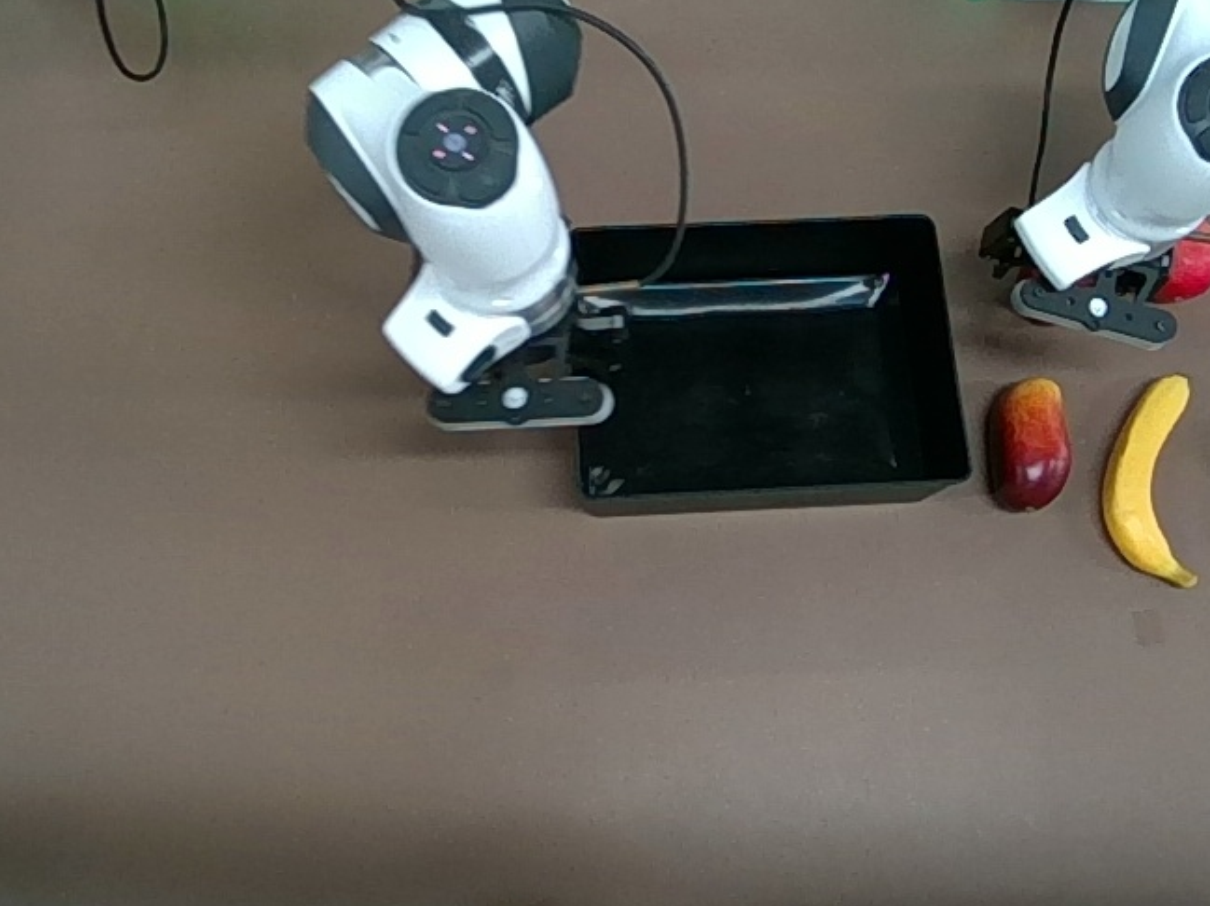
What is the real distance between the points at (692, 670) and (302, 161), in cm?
60.9
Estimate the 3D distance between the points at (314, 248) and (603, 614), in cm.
44.1
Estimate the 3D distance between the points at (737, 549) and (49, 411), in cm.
63.4
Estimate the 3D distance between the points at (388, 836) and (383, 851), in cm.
1.2
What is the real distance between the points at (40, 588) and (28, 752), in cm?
13.7
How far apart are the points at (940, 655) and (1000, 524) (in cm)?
13.1
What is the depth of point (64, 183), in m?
1.185
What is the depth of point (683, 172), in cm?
118.9
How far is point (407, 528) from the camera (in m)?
1.075
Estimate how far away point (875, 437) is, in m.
1.096
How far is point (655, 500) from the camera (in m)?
1.080
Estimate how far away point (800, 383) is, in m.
1.112
